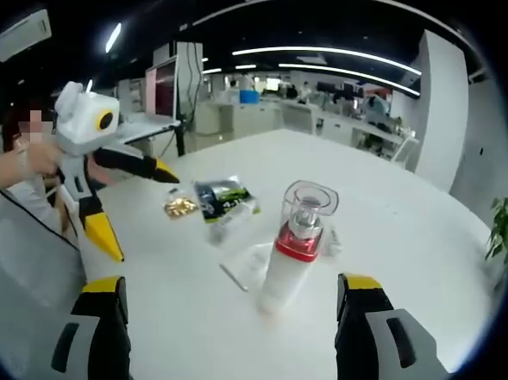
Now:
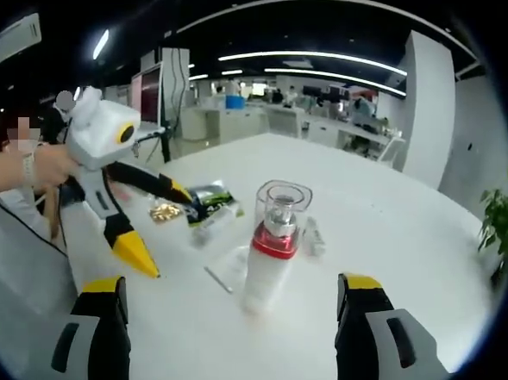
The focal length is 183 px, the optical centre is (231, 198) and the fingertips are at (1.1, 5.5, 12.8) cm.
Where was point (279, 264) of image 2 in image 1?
[300, 266]
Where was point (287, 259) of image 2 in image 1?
[309, 262]
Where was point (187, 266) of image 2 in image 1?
[201, 263]
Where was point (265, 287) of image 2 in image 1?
[283, 287]
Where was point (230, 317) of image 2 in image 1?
[245, 316]
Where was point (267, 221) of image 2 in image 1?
[292, 223]
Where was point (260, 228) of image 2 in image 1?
[284, 229]
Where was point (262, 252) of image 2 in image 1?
[284, 254]
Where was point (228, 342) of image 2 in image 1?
[241, 341]
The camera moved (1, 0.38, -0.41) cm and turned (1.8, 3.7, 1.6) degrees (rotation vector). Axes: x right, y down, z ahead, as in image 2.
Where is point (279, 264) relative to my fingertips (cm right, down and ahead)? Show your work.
In image 1: (300, 266)
Lens distortion: too large to triangulate
Depth ≈ 13.8 cm
Right of the camera ≈ 3.8 cm
Down from the camera ≈ 5.4 cm
Offset = (right, down, depth) − fingertips = (3.8, 5.4, 13.8) − (1.1, 5.5, 12.8) = (2.7, -0.1, 1.0) cm
Between the fingers? maybe
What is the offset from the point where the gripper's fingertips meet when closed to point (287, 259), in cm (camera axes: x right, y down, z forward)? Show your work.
In image 1: (309, 262)
Lens distortion: too large to triangulate
Depth ≈ 13.4 cm
Right of the camera ≈ 4.4 cm
Down from the camera ≈ 4.9 cm
Offset = (right, down, depth) − fingertips = (4.4, 4.9, 13.4) − (1.1, 5.5, 12.8) = (3.3, -0.6, 0.6) cm
Between the fingers? maybe
